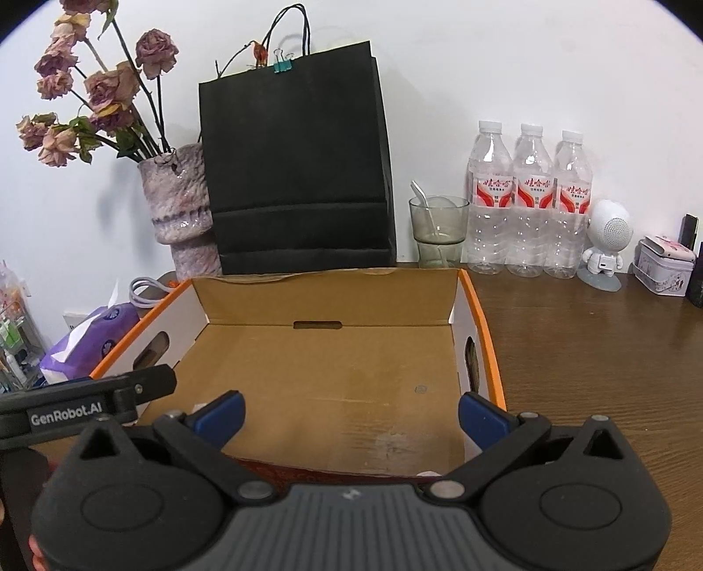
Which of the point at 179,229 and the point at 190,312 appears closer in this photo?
the point at 190,312

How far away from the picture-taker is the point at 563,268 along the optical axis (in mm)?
426

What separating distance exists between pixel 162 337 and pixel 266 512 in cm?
33.9

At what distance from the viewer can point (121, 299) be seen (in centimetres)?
75.4

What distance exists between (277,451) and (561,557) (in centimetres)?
23.9

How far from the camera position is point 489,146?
1.215 feet

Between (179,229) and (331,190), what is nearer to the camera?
(331,190)

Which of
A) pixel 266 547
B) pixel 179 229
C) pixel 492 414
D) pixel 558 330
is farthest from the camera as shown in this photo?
pixel 179 229

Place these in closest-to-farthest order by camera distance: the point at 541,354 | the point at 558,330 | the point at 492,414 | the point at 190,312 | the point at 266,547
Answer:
the point at 266,547 < the point at 492,414 < the point at 541,354 < the point at 558,330 < the point at 190,312

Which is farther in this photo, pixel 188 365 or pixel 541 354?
pixel 188 365

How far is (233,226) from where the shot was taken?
1.410 ft

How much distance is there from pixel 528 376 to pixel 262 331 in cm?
30.1

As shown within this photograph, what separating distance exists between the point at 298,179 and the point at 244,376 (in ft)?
0.81

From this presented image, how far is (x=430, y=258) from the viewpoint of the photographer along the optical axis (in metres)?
0.45

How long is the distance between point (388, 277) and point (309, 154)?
0.18 metres

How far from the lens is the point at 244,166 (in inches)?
15.15

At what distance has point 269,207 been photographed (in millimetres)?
411

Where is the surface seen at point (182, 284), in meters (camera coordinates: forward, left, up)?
(0.360, 0.209, 0.039)

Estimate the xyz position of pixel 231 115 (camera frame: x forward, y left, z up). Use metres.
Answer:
(0.352, 0.162, 0.266)

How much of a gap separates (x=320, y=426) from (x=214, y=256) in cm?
37.5

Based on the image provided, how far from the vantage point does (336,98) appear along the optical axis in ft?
1.04

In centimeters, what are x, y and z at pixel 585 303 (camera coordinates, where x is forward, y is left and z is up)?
(36.8, -32.0, 1.8)

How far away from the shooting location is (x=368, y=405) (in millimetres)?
276
